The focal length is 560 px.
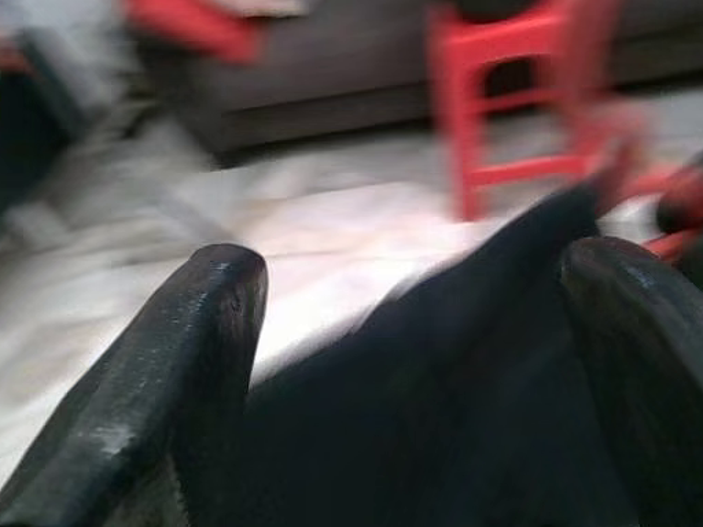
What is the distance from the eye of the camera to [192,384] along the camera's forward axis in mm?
64

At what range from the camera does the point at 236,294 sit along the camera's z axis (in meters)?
0.084

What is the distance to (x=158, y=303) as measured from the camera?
7.6cm

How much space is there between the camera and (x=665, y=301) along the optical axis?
0.070 meters

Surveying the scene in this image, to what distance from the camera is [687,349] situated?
0.211ft

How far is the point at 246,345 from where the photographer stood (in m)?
0.087

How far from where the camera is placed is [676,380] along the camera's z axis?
6.5cm

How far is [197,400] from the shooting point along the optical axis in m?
0.065
